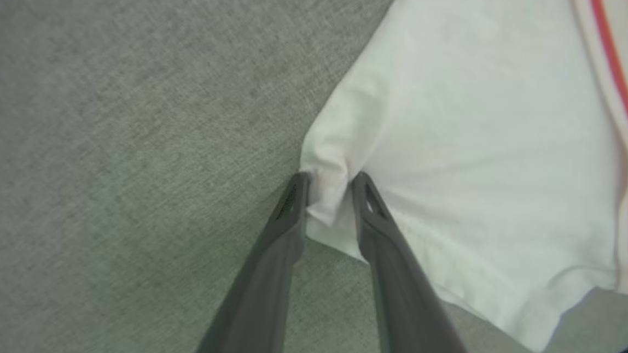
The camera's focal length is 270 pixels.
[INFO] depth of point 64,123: 8.0 centimeters
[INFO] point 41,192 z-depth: 8.6 centimeters
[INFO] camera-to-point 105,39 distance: 7.3 centimeters
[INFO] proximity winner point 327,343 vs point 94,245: point 94,245
